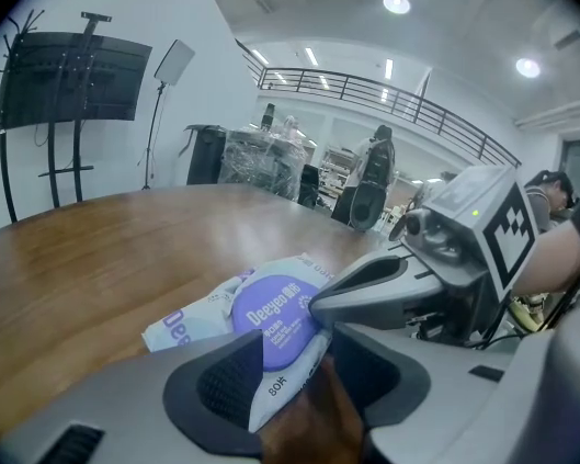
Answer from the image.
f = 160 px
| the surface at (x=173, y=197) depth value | 362mm |
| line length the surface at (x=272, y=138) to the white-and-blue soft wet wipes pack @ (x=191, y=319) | 1166mm |
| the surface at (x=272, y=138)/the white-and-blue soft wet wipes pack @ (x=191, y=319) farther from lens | The surface at (x=272, y=138) |
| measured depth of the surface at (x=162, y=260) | 181mm |
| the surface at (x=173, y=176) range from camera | 1786mm |
